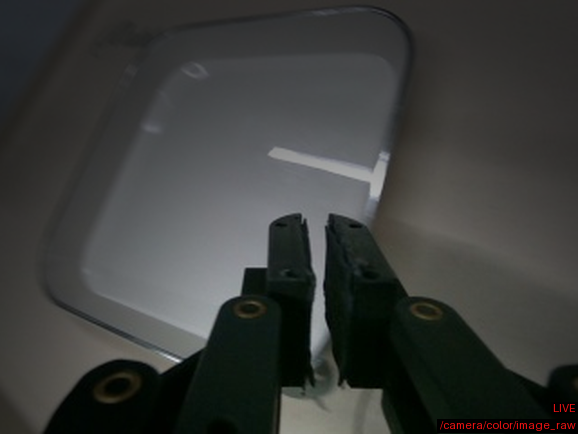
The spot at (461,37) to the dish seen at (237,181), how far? 10.5 cm
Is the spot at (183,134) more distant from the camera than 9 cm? yes
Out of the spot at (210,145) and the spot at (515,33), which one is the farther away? It would be the spot at (210,145).
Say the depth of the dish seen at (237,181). 16.8 cm or so.
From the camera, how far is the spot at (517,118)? 13.5 cm.
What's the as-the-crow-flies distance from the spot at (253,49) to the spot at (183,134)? About 5.4 cm, straight-line.
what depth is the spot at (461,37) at 15.4 cm from the camera.
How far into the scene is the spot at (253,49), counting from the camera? 19.1 cm.
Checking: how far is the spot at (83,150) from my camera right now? About 21.3 cm.
